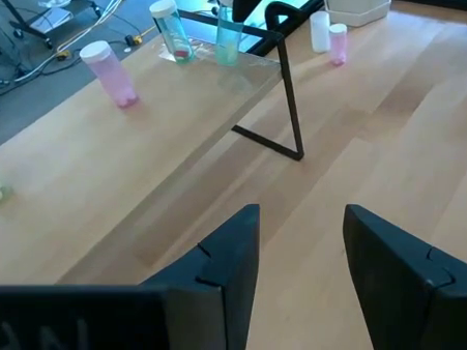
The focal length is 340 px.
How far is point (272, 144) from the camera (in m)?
0.474
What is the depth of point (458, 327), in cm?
5.0
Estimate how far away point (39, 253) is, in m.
0.245
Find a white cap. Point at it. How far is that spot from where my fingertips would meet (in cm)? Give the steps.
Where the fingertips would meet: at (301, 225), depth ≈ 11.0 cm
White cap: at (95, 51), depth ≈ 30.3 cm
Ahead = object depth - fingertip depth = 30.3 - 11.0 = 19.3 cm
Right of the fingertips ≈ -16.9 cm
Down from the fingertips ≈ -12.4 cm
Total distance = √(ahead² + right² + down²) = √(19.3² + (-16.9)² + (-12.4)²) = 28.5 cm
